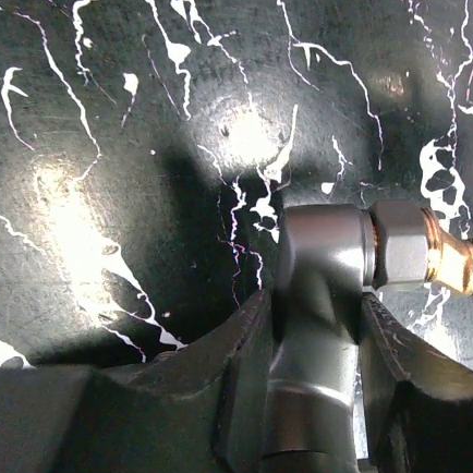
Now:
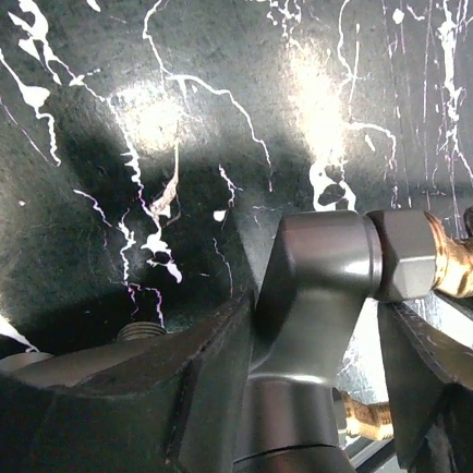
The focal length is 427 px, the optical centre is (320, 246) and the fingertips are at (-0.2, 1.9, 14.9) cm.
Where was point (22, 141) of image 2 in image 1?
[161, 93]
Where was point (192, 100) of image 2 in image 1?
[314, 69]
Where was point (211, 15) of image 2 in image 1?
out of view
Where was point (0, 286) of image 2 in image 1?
[124, 229]
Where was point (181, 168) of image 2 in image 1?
[296, 135]
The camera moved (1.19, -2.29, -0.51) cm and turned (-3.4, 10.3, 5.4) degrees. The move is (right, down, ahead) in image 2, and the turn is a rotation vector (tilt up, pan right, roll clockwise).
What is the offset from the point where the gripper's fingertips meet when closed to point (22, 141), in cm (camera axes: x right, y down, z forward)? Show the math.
Same point in image 1: (161, 93)
Lens distortion: small
With the camera's turn undone = (161, 93) rotated by (3.4, -10.3, -5.4) degrees = (44, 69)
Parallax in y = 69 - 141 = -72 px
Pixels from centre = 69 - 246 = -177 px
Depth = (focal length × move down - pixels from centre × move ahead) / parallax = (427 × (-2.29) - (-177) × (-0.51)) / (-72) = (-977.83 - 90.27) / (-72) = -1068.1 / (-72) = 14.8 cm
Right of the camera ≈ -10.5 cm
Down from the camera ≈ -3.7 cm
Offset = (right, down, depth) - fingertips = (-10.5, -3.7, 14.8) - (-0.2, 1.9, 14.9) = (-10.3, -5.6, -0.1) cm
Is that point where the fingertips would close? no
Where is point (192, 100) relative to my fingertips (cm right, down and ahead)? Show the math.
Same point in image 1: (314, 69)
Lens distortion: small
With the camera's turn undone = (314, 69) rotated by (3.4, -10.3, -5.4) degrees = (216, 39)
Parallax in y = 39 - 100 = -61 px
Pixels from centre = 39 - 246 = -207 px
Depth = (focal length × move down - pixels from centre × move ahead) / parallax = (427 × (-2.29) - (-207) × (-0.51)) / (-61) = (-977.83 - 105.57) / (-61) = -1083.4 / (-61) = 17.8 cm
Right of the camera = (x - centre x) × depth / focal length = (192 - 320) × 17.8 / 427 = -5.3 cm
Down from the camera = (y - centre y) × depth / focal length = (100 - 246) × 17.8 / 427 = -6.1 cm
Offset = (right, down, depth) - fingertips = (-5.3, -6.1, 17.8) - (-0.2, 1.9, 14.9) = (-5.1, -8.0, 2.9) cm
Is that point where the fingertips would close? no
